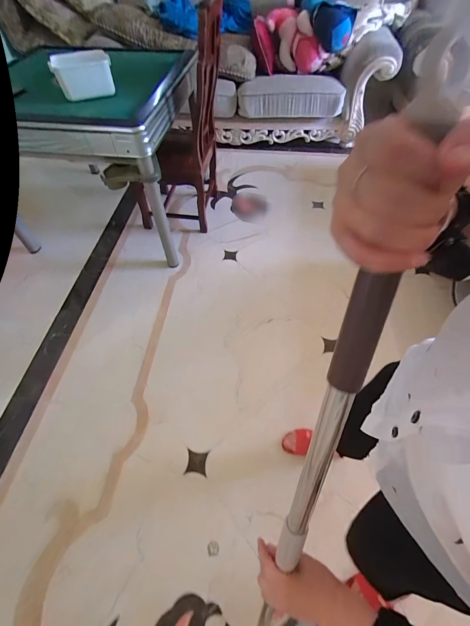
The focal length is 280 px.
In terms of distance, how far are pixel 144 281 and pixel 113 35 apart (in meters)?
1.593

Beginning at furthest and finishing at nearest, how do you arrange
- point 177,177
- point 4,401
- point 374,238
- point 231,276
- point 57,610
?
1. point 231,276
2. point 177,177
3. point 4,401
4. point 57,610
5. point 374,238

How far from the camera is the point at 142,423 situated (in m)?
1.097

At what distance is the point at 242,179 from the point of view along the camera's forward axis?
2.002 meters

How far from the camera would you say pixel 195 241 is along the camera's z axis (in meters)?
1.739

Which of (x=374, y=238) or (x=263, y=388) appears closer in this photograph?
(x=374, y=238)

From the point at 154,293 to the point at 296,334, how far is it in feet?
2.576

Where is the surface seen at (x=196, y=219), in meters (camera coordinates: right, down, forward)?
(-0.238, -0.571, 1.693)

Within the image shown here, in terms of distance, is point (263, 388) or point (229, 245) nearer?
point (263, 388)

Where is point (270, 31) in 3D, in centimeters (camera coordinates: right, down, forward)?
(21.7, -173.6, 170.0)

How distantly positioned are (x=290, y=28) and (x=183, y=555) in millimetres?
2691

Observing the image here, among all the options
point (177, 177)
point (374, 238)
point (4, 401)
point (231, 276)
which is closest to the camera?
point (374, 238)

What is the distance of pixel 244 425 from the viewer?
1.108 metres

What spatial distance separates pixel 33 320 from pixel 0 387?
32.1cm

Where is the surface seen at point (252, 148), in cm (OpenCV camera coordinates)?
(14.1, -130.9, 219.5)

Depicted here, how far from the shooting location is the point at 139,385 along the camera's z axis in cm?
116.8

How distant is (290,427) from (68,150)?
1389 mm

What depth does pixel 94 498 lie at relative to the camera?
950mm

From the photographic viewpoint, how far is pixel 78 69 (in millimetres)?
1001

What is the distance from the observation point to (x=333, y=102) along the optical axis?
1.821 meters

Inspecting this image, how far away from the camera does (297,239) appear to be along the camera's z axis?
1.920 meters

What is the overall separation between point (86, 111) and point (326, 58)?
5.109ft

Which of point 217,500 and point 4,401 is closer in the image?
point 217,500
